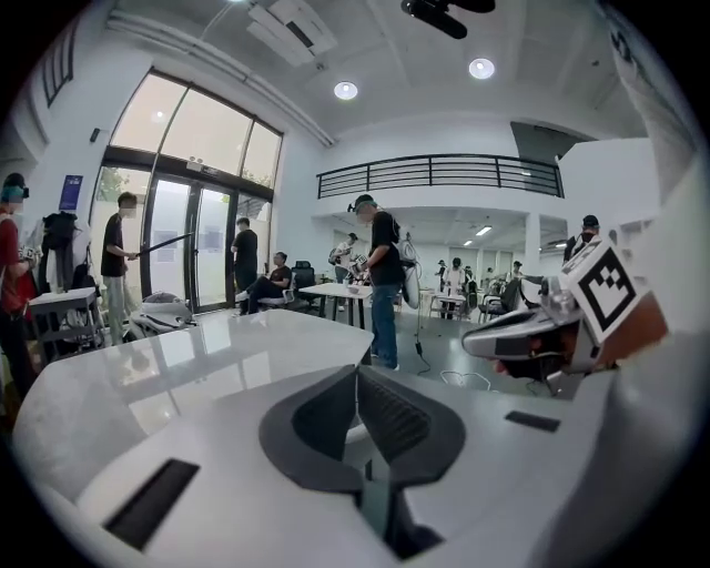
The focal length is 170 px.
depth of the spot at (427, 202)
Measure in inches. 131.7 inches
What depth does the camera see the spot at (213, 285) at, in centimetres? 281.2 centimetres
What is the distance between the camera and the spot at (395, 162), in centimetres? 365.8 centimetres
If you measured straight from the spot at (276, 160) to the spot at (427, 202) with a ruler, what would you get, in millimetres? 3995 millimetres
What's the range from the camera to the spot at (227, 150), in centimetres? 248.6 centimetres
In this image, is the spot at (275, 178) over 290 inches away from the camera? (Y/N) N
